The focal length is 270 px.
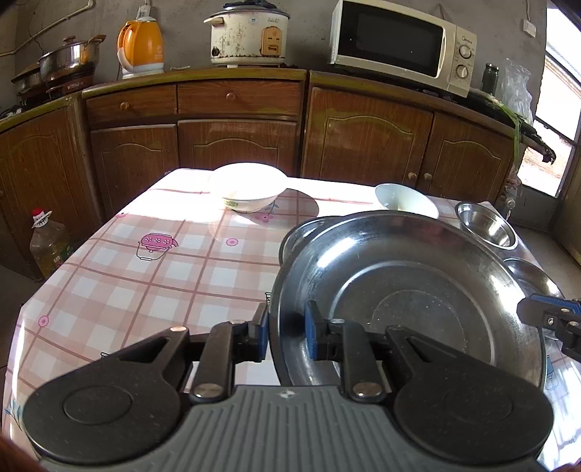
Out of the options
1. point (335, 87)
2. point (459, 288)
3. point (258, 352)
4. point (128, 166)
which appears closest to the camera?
point (258, 352)

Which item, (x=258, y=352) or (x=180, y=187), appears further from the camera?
(x=180, y=187)

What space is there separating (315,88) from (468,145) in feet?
1.711

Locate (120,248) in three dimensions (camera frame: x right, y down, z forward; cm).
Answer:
(-26.9, 0.1, 37.1)

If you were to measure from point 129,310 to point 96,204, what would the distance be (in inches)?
33.20

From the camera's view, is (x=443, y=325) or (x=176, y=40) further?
(x=176, y=40)

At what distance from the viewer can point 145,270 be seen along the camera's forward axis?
0.350 m

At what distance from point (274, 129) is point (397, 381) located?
0.763 metres

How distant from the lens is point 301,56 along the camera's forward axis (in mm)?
947

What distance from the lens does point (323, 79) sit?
2.034 ft

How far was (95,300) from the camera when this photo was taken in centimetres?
29.1

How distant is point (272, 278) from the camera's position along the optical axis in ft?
1.223

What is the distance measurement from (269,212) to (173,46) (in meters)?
1.077

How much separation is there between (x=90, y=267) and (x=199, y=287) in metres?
0.182

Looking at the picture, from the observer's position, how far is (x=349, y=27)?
22.65 inches

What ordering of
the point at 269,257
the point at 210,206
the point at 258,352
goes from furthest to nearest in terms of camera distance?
the point at 210,206, the point at 269,257, the point at 258,352

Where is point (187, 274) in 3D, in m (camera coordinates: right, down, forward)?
(-0.142, 0.037, 0.358)

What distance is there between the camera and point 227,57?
70.2cm

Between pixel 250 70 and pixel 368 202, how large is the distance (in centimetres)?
47.6

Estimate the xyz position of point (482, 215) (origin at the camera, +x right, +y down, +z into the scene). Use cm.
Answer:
(45.4, -7.6, 51.5)

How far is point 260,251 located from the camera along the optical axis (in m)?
0.414

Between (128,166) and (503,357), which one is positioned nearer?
(503,357)

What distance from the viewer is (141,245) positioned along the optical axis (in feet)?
1.268
